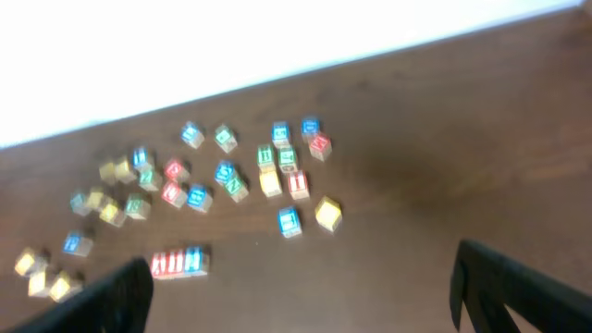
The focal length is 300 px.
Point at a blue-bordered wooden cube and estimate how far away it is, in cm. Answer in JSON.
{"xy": [289, 220], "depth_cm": 48.1}
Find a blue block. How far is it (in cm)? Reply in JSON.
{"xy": [225, 171], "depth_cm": 55.6}
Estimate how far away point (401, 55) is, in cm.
64.9
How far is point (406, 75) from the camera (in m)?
0.617
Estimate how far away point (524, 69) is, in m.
0.564
